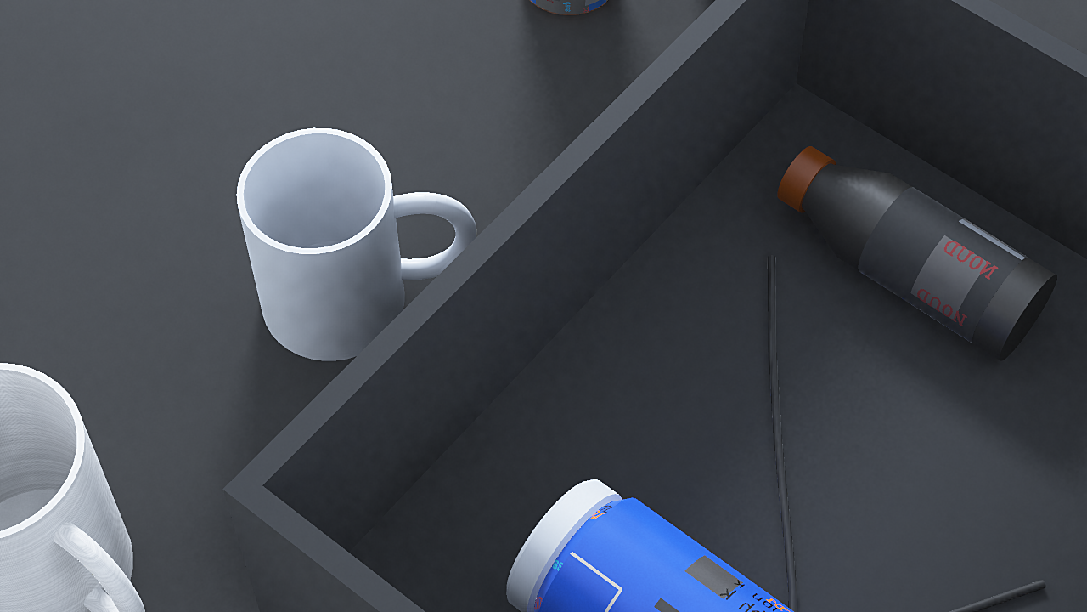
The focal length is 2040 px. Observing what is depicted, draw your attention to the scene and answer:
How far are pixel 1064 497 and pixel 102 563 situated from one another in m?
0.426

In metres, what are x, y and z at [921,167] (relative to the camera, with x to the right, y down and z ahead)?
(0.190, -0.070, 1.022)

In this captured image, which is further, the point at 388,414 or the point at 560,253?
the point at 560,253

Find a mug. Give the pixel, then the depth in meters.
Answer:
(329, 209), 0.978 meters

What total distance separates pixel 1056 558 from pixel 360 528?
0.310 m

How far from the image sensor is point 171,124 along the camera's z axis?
1.045 metres

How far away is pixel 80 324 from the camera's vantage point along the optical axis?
98.1 centimetres

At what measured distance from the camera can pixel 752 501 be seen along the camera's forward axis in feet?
3.025

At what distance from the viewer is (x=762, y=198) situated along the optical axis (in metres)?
1.012

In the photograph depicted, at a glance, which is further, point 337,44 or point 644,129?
point 337,44

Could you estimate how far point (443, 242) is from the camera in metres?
1.005

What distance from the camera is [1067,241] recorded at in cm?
99.2

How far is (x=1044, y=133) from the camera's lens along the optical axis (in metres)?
0.948

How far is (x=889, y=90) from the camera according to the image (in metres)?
1.003

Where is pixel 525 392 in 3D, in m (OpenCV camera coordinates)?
(-0.009, 0.040, 0.953)

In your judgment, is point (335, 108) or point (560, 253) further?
point (335, 108)

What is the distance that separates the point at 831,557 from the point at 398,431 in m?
0.201

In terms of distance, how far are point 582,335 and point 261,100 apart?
0.722 feet
